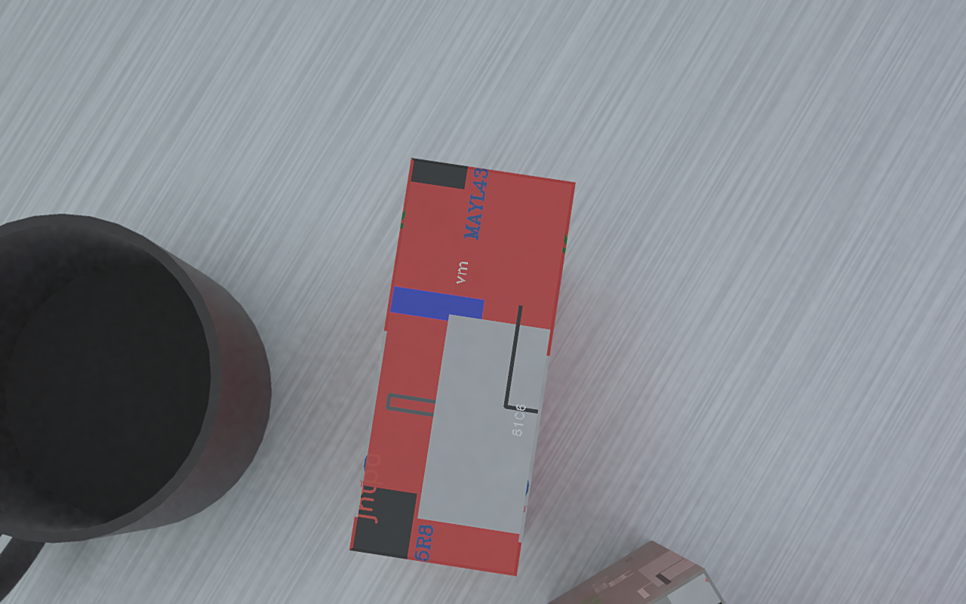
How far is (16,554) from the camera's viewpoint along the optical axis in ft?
1.879

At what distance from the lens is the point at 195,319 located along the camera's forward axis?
605 mm

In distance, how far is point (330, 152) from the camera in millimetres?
613

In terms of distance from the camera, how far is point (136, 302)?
1.988ft

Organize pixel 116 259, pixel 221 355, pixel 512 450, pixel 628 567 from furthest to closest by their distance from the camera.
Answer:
pixel 116 259 → pixel 628 567 → pixel 221 355 → pixel 512 450

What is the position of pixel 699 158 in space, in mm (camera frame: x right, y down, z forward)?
(71, -47, 611)

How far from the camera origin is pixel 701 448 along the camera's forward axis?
0.603 m

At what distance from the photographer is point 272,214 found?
61.2 cm

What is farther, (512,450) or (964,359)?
(964,359)

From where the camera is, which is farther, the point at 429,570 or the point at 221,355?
the point at 429,570

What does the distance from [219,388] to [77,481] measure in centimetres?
12.1

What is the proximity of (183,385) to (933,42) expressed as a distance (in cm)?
27.0

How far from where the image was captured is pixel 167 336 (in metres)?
0.605

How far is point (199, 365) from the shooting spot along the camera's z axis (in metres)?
0.604

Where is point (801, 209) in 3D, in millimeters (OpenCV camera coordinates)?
(104, -30, 609)

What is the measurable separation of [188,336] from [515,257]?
0.205 metres

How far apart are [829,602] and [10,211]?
29.6 centimetres
